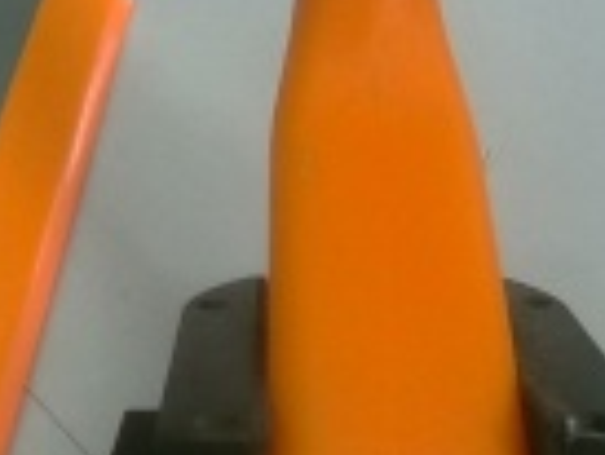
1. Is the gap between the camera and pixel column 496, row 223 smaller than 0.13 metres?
No
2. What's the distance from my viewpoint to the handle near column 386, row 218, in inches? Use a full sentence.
The distance from the camera to the handle near column 386, row 218 is 3.8 inches.
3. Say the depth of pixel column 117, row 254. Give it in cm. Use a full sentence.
Pixel column 117, row 254 is at a depth of 16.9 centimetres.
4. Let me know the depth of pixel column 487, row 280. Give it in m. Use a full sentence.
The estimated depth of pixel column 487, row 280 from the camera is 0.093 metres.
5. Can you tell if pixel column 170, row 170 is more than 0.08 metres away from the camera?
Yes
